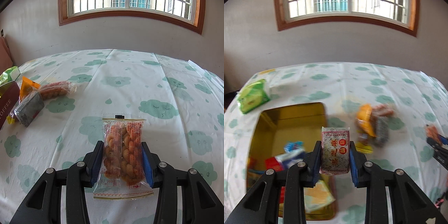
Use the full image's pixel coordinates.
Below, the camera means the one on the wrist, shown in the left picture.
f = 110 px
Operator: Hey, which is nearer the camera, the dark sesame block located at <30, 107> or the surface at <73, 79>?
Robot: The dark sesame block located at <30, 107>.
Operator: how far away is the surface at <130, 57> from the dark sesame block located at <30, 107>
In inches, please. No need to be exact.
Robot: About 13 in, straight-line.
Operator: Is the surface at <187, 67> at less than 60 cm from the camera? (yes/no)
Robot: Yes
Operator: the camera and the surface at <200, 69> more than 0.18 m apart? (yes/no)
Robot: Yes
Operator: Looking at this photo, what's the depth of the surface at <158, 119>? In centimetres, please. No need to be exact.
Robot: Roughly 15 cm.
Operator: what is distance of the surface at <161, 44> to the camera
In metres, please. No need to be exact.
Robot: It's 0.81 m away.
